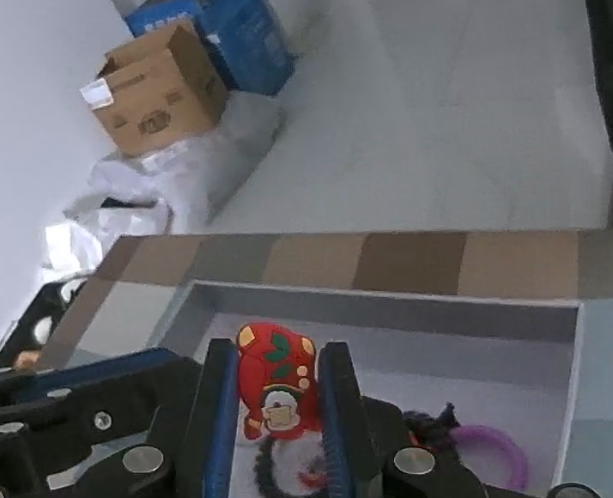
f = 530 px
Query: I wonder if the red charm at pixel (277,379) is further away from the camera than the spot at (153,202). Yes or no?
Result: No
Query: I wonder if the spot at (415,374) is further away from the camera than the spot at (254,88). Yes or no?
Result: No
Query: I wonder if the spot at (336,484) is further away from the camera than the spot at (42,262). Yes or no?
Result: No
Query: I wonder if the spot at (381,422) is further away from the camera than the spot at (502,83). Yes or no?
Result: No
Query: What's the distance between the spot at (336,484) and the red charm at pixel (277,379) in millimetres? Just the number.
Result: 42
